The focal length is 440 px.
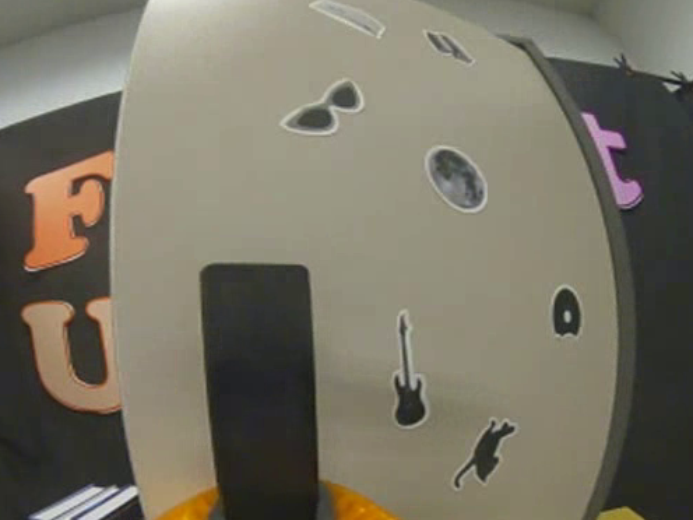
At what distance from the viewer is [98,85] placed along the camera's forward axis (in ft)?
5.980

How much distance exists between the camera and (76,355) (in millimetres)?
724

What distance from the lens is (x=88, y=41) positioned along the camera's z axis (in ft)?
6.131

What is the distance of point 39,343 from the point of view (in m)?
0.729

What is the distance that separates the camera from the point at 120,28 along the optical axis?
75.55 inches

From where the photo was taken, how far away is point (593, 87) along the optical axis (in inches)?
34.94

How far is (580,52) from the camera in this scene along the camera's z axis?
229.8cm

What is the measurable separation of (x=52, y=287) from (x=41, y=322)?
7.9cm

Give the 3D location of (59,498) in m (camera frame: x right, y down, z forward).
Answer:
(-0.579, 0.496, 0.664)

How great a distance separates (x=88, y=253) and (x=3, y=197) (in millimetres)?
360

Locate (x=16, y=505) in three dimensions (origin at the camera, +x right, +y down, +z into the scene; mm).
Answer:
(-708, 541, 642)

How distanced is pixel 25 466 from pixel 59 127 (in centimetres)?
84.7

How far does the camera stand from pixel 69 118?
940 mm

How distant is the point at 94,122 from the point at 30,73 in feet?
4.938

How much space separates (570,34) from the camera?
232.9 cm

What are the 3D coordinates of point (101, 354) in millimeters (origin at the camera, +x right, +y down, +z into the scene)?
(-459, 175, 724)
